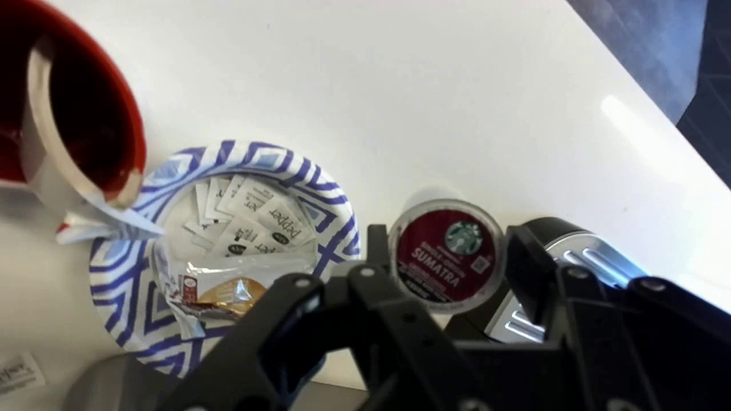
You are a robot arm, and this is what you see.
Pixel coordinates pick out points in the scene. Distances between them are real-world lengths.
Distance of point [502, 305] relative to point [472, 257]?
20.1 cm
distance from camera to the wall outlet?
not in frame
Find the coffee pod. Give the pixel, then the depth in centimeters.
[444, 261], 15.6 cm
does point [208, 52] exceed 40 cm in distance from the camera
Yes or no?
no
